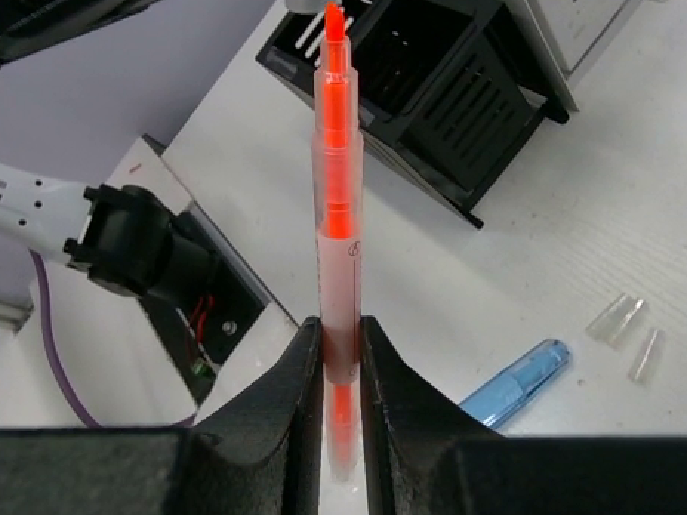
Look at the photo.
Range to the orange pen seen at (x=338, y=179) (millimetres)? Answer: approximately 116 mm
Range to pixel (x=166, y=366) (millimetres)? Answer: approximately 596 mm
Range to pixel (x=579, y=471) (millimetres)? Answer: approximately 33 mm
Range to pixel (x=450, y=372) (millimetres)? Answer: approximately 412 mm
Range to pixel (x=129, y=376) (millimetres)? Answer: approximately 623 mm
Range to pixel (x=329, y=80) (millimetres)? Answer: approximately 105 mm
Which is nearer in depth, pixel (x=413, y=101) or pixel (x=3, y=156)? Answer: pixel (x=413, y=101)
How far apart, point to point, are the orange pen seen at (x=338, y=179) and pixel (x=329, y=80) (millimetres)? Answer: approximately 20 mm
